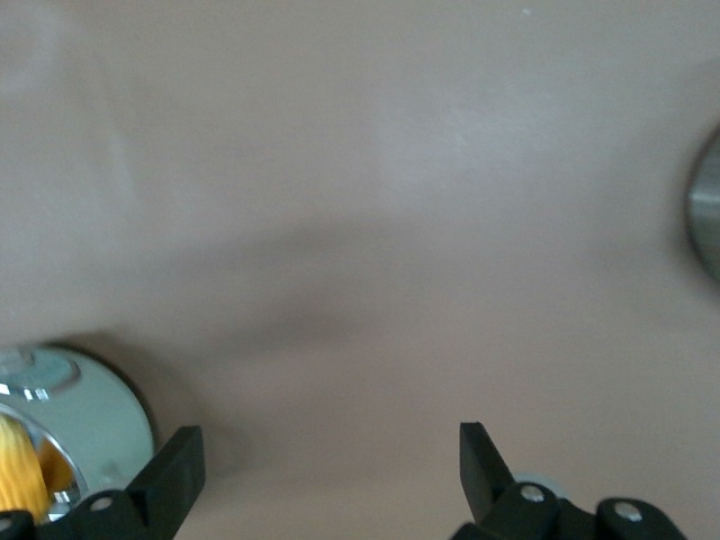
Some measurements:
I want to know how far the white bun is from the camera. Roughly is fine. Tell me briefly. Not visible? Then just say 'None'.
None
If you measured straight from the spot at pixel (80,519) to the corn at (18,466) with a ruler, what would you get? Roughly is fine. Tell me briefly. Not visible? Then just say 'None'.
Between the spot at pixel (80,519) and the corn at (18,466), the distance is 49 centimetres.
